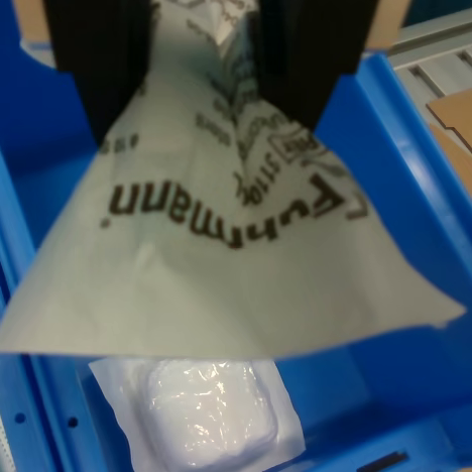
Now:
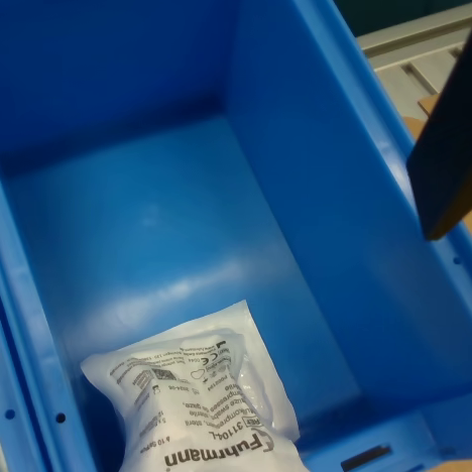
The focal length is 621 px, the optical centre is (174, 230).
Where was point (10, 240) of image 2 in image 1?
[20, 238]
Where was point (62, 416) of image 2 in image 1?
[74, 420]
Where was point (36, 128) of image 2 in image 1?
[42, 127]
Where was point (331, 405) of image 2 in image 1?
[341, 411]
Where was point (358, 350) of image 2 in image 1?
[370, 354]
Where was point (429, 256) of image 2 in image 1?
[448, 258]
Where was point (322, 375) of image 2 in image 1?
[332, 380]
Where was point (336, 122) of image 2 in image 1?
[351, 121]
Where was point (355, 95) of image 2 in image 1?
[371, 93]
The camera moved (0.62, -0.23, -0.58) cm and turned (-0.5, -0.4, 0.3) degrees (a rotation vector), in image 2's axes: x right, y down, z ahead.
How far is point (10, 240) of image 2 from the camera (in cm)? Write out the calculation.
Match in image 1: (20, 238)
Lens distortion: small
With the camera's turn undone = (20, 238) rotated by (0.5, 0.4, -0.3) degrees = (25, 233)
Parallax in x = 25 − 10 = 15 px
Pixels from centre = 25 − 174 = -149 px
Depth = (focal length × move right − pixels from centre × move ahead) / parallax = (621 × 0.62 − (-149) × (-0.58)) / 15 = (385.02 − 86.42) / 15 = 298.6 / 15 = 19.9 cm
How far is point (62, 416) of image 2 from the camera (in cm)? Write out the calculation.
Match in image 1: (74, 420)
Lens distortion: small
With the camera's turn undone = (74, 420) rotated by (0.5, 0.4, -0.3) degrees = (80, 414)
Parallax in x = 80 − 62 = 18 px
Pixels from centre = 80 − 174 = -94 px
Depth = (focal length × move right − pixels from centre × move ahead) / parallax = (621 × 0.62 − (-94) × (-0.58)) / 18 = (385.02 − 54.52) / 18 = 330.5 / 18 = 18.4 cm
